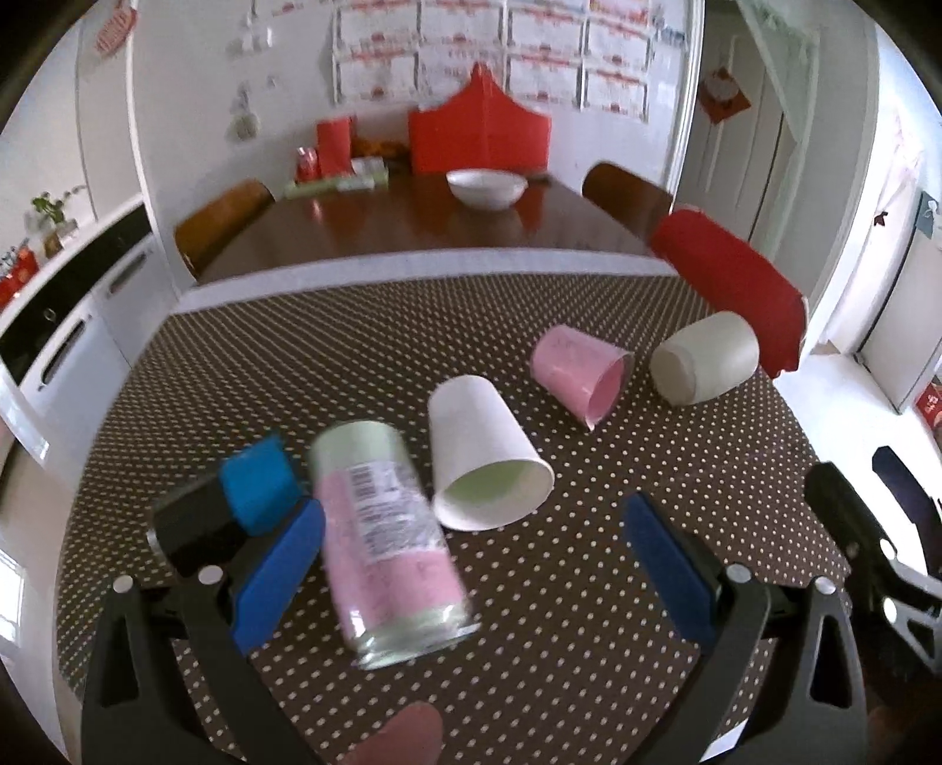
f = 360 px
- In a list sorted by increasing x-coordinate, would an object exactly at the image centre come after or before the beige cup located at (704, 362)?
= before
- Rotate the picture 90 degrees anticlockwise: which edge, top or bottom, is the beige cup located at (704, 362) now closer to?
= top
